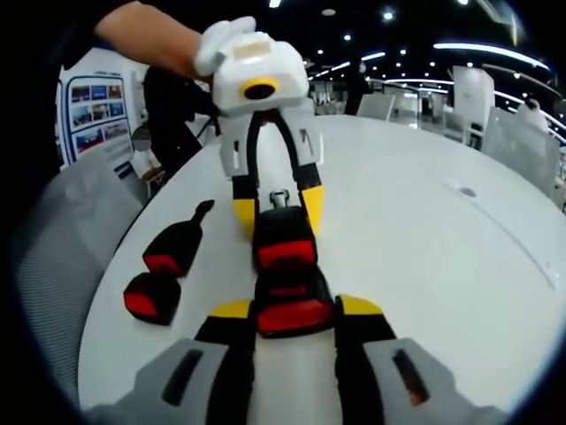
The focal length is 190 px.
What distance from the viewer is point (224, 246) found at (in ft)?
0.633

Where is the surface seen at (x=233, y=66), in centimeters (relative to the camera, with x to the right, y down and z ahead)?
(-3.4, -9.2, 8.3)

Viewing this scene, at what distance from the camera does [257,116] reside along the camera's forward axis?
151 mm

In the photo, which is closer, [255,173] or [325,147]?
[255,173]

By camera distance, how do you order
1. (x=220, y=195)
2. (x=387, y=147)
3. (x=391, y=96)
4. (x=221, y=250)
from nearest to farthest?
(x=221, y=250)
(x=220, y=195)
(x=387, y=147)
(x=391, y=96)

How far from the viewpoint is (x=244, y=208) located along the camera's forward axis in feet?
0.561

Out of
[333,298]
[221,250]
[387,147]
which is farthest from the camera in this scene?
[387,147]

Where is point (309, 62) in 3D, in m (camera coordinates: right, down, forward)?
(0.657, -5.019, 4.490)

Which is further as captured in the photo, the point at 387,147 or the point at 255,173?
the point at 387,147

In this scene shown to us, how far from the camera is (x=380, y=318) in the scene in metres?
0.072

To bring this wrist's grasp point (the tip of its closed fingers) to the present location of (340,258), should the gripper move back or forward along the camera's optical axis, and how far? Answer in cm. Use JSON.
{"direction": "forward", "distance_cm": 3.4}

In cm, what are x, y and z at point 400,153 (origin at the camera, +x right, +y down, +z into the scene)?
(28.6, -16.5, 40.3)

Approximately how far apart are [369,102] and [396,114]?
4.824 metres

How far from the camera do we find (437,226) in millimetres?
169

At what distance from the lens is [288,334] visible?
0.098m

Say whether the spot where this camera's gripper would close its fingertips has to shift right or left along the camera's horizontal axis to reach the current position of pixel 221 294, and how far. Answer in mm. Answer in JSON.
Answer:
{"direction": "left", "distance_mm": 62}

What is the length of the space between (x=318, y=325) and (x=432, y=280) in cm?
10.7

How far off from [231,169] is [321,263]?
117mm

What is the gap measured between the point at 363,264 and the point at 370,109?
1584mm

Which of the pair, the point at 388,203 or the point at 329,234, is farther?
the point at 388,203

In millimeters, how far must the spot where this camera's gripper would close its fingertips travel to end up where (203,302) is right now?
78

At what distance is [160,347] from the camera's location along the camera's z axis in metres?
0.094

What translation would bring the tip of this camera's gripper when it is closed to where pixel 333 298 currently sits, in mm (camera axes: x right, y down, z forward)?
(29, -1, 1)

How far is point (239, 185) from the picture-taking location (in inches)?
6.52

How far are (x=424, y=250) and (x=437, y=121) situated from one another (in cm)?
637.3

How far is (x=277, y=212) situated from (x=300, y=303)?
0.100m

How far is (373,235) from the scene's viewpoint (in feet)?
0.581
